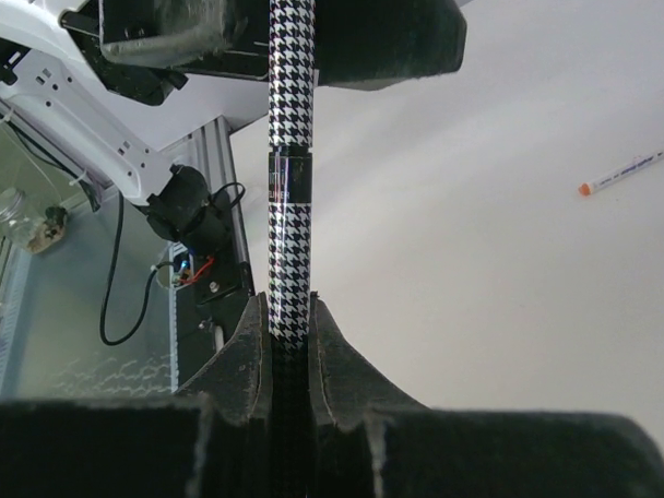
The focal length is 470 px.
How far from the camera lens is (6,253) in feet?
3.066

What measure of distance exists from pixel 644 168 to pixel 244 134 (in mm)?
581

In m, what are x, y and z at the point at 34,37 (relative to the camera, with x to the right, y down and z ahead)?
(-0.214, -0.152, 0.321)

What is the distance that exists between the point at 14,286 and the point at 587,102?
0.978 meters

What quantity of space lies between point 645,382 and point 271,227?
41.0 cm

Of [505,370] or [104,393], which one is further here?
[104,393]

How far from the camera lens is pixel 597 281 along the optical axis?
0.453 m

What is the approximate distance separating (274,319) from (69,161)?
90.8 cm

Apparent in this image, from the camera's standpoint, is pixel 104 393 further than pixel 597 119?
Yes

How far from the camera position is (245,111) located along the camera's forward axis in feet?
2.908

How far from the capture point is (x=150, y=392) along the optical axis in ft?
1.913

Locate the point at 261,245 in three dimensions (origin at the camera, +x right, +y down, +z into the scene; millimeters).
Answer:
(-100, -5, 654)

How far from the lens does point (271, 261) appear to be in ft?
0.340

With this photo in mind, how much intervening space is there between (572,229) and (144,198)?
0.471 m

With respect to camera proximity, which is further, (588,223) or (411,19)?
(588,223)

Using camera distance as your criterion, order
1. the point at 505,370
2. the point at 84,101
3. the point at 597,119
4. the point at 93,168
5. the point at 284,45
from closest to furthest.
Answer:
the point at 284,45 → the point at 505,370 → the point at 84,101 → the point at 597,119 → the point at 93,168

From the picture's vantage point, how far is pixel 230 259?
649 mm

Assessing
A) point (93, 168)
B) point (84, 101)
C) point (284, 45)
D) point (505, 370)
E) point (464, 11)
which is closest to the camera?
point (284, 45)

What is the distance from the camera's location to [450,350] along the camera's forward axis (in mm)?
471

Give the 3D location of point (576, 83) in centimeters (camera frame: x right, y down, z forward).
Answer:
(29.3, -20.0, 58.9)

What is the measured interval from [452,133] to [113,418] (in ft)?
2.090

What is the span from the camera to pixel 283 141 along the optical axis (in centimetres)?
9.8

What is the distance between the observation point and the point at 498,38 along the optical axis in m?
0.690
